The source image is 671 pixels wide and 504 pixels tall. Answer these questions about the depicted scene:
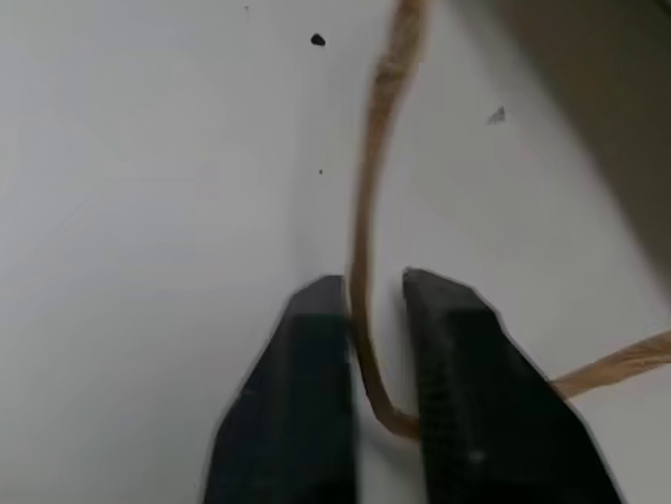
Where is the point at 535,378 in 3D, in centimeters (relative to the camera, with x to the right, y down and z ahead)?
(2.3, 1.4, 7.2)

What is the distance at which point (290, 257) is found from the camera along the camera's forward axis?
4.01 inches

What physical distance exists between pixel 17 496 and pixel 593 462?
7.1 centimetres

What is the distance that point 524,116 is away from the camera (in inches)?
5.10

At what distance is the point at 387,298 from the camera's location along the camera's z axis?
0.330ft

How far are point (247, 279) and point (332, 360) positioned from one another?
32 millimetres

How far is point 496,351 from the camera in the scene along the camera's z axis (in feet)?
0.24

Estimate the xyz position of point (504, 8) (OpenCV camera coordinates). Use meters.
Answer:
(0.038, -0.055, 0.138)

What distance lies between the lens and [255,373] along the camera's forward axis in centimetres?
7.2

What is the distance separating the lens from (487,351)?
0.07 metres

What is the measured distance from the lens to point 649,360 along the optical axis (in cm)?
10.2

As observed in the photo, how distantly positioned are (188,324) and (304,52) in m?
0.06

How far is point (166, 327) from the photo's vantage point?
9.3 centimetres

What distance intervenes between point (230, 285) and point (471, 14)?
81mm

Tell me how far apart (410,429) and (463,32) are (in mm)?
86

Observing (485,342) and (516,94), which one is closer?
(485,342)

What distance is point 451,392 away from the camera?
0.07 m

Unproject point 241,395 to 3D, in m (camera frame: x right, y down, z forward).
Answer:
(-0.011, 0.016, 0.071)

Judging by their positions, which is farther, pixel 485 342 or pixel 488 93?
pixel 488 93
